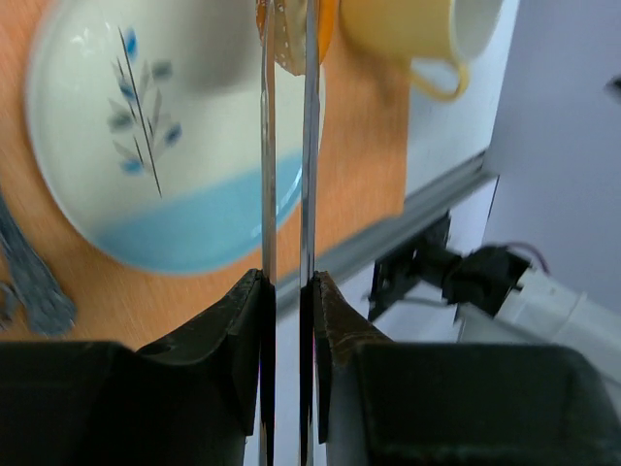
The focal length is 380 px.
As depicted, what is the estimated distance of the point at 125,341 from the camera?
10.45 inches

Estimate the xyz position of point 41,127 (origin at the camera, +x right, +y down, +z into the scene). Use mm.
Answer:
(-128, -53, 184)

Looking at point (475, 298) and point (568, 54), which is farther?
point (568, 54)

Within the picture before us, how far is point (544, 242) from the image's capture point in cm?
72.9

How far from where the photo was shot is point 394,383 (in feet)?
0.11

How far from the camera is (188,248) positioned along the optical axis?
0.897ft

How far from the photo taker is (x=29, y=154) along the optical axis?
189 mm

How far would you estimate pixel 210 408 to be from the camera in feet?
0.23

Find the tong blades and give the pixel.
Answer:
[268,175]

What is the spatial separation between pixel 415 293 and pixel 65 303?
1.783 feet

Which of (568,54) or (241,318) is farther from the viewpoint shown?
(568,54)

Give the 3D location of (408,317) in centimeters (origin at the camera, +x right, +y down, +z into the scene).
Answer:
(18.8, 14.4, 67.6)

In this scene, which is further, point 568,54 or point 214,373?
point 568,54

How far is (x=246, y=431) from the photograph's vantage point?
11.1 cm

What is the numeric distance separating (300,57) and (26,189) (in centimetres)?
15.4

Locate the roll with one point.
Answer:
[325, 24]

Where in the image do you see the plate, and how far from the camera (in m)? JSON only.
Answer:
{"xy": [125, 146], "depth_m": 0.218}

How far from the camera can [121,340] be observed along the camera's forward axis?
26.3 centimetres

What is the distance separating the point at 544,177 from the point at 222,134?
2.131ft

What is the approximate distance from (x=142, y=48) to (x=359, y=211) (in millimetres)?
270
